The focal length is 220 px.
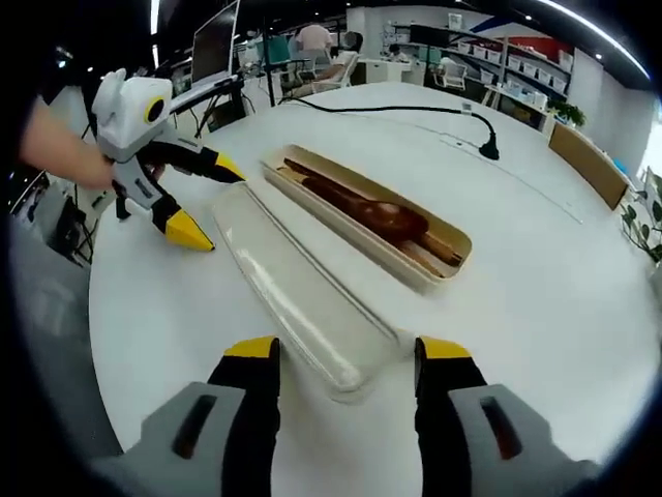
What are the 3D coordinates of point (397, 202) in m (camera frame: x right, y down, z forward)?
(0.049, -0.034, 0.183)

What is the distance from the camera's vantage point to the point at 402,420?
93 millimetres

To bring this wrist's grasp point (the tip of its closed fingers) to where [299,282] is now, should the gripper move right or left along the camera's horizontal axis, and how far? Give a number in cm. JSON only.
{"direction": "left", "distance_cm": 4.2}

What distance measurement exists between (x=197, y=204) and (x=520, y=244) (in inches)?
15.18

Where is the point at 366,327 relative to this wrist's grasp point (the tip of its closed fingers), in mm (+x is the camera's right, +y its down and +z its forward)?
(5, 1, 7)

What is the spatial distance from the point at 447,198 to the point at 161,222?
11.16 inches

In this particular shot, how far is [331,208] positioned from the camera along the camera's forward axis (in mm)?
192

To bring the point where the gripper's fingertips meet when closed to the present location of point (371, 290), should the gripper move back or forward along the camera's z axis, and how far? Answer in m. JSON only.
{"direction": "forward", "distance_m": 0.025}

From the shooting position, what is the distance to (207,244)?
16.8 centimetres

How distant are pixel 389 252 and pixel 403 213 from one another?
0.036 meters

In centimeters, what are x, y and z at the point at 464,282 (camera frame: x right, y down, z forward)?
(9.8, 3.2, 15.1)

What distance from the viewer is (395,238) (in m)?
0.168

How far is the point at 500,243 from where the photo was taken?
17.3 centimetres

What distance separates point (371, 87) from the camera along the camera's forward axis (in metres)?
0.651

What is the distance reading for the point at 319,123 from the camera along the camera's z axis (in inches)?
14.97

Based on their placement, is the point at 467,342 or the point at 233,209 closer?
the point at 467,342

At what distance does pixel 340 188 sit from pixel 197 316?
177 millimetres

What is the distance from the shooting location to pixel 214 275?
16.8 cm

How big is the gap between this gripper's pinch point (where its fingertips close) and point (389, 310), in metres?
0.028

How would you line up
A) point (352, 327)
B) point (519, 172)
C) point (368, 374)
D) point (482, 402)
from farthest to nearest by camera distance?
point (519, 172) > point (352, 327) > point (368, 374) > point (482, 402)

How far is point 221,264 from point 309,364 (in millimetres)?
118

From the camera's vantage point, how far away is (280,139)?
34.2 cm

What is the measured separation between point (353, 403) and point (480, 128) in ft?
1.829

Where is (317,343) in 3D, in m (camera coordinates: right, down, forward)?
(-0.015, 0.065, 0.129)

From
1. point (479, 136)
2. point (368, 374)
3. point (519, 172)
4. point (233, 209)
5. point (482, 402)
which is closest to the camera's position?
point (482, 402)

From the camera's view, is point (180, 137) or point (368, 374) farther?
point (180, 137)

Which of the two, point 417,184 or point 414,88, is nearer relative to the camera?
point 417,184
